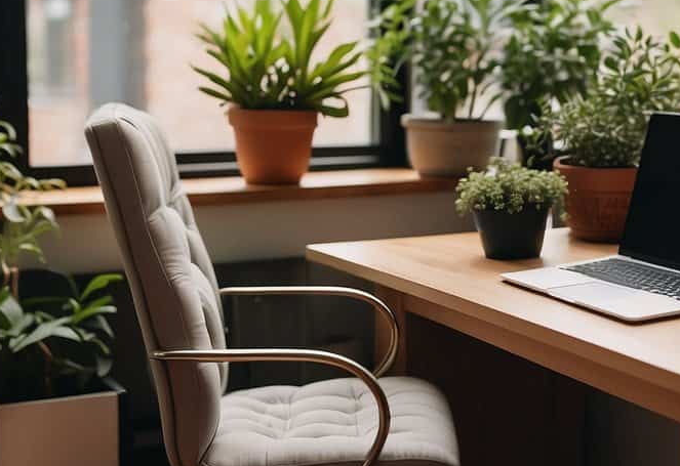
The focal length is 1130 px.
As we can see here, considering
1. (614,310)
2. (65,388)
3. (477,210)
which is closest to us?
(614,310)

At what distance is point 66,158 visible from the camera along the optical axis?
10.1 ft

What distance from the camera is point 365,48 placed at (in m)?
3.29

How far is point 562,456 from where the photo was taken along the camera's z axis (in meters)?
2.72

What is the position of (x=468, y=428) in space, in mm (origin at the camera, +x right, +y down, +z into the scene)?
(292, 446, 2563)

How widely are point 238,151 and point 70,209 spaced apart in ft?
1.62

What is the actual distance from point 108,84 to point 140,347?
0.77 meters

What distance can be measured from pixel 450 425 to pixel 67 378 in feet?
3.56

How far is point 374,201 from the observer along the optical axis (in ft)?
10.4

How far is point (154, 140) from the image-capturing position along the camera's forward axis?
215 cm

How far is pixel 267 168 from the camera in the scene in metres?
3.00

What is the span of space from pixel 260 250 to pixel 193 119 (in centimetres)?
48

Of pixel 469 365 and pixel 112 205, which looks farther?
pixel 469 365

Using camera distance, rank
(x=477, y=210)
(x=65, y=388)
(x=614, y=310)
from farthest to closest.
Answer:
(x=65, y=388) → (x=477, y=210) → (x=614, y=310)

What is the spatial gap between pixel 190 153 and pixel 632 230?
1.40 metres

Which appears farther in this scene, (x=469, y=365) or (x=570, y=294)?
(x=469, y=365)

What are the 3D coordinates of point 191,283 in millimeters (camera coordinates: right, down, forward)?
(-254, 86, 1940)

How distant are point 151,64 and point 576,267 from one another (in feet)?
5.13

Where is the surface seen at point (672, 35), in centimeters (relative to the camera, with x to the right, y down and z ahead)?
(73, -43, 245)

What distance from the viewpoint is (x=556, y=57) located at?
2.77 metres

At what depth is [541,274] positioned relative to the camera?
2108 mm

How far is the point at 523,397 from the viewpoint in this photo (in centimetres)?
262

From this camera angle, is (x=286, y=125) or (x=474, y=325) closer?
(x=474, y=325)
